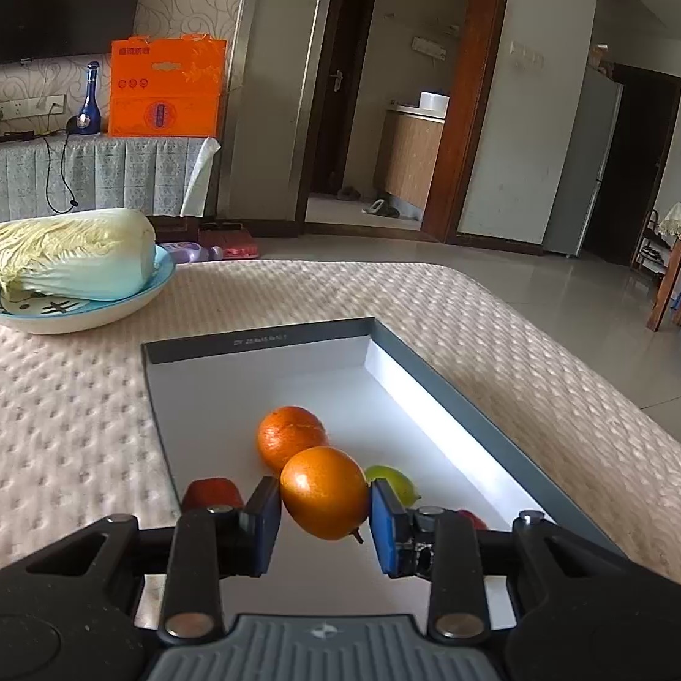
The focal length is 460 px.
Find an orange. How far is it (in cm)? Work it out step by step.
Position in the image: (321, 485)
Edge pixels: (299, 452), (351, 531)
Apparent size = sqrt((351 - 299)^2 + (531 - 452)^2) = 95 px
True size ≈ 3.1 cm
Distance = focal length * true size / apparent size = 460 * 3.1 / 95 = 15.0 cm
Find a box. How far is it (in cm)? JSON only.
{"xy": [165, 85], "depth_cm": 126.5}
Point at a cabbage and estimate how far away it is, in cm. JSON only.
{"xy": [87, 253], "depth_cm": 33.8}
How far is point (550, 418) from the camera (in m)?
0.341
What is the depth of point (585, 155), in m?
2.579
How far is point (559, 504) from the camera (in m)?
0.206
